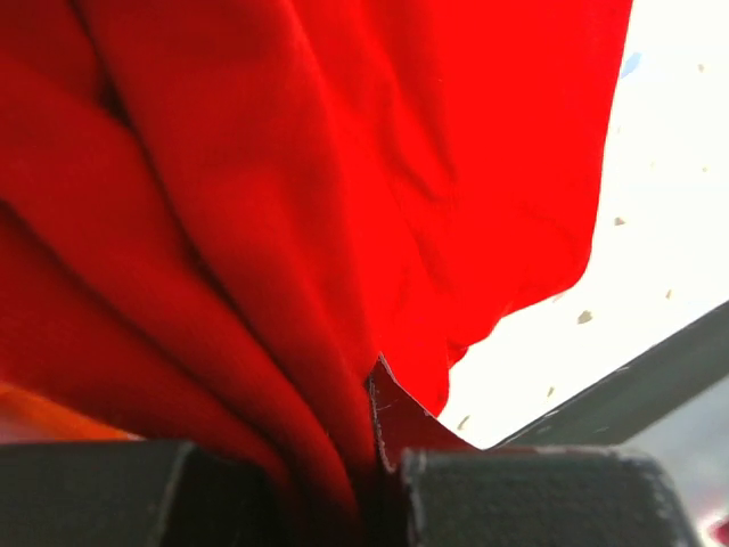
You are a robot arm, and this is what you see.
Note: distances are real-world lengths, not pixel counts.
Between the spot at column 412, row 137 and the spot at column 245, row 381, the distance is 0.10 m.
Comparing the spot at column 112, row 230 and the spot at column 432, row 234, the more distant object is the spot at column 432, row 234.
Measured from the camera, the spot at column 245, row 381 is 0.08 m away.
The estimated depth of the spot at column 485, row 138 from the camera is 0.17 m.
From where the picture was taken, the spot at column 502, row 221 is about 0.19 m away.
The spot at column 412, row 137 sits 0.15 m from the camera.
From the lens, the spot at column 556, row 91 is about 0.17 m away.
